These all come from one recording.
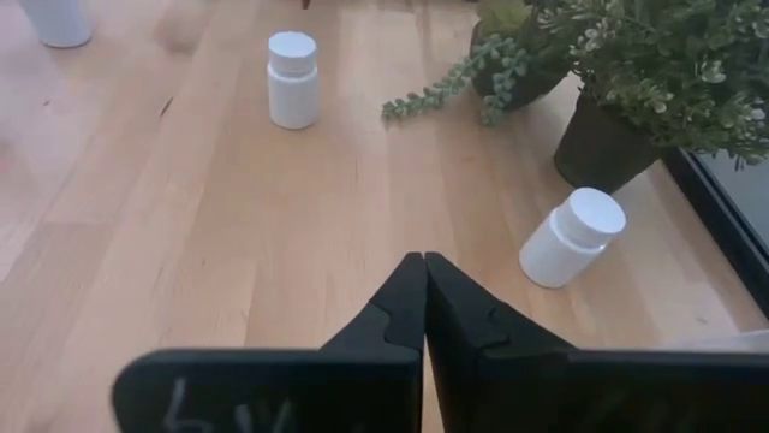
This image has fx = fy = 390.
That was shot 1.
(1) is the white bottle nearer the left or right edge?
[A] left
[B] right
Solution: [B]
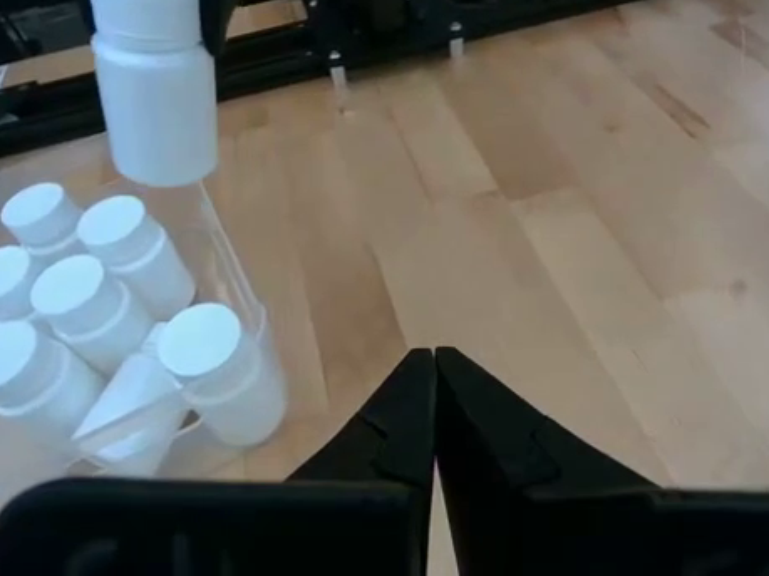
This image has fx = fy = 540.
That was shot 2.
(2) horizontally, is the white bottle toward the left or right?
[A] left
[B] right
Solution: [A]
